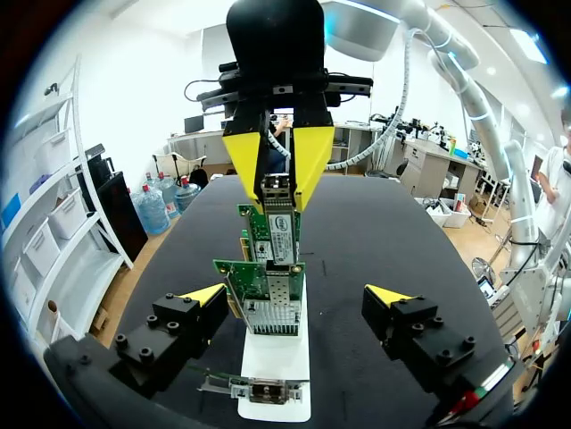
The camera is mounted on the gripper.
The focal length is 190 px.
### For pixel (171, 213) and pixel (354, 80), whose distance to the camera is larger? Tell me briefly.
Pixel (171, 213), by depth.

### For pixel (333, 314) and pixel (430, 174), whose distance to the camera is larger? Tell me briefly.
Pixel (430, 174), by depth.

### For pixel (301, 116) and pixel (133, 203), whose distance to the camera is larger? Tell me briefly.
Pixel (133, 203), by depth.

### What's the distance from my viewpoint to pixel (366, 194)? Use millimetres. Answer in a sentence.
I'd say 531 millimeters.

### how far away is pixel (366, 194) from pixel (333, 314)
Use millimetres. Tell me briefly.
About 394 millimeters apart.

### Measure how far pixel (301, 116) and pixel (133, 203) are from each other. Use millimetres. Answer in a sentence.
My estimate is 1884 millimeters.

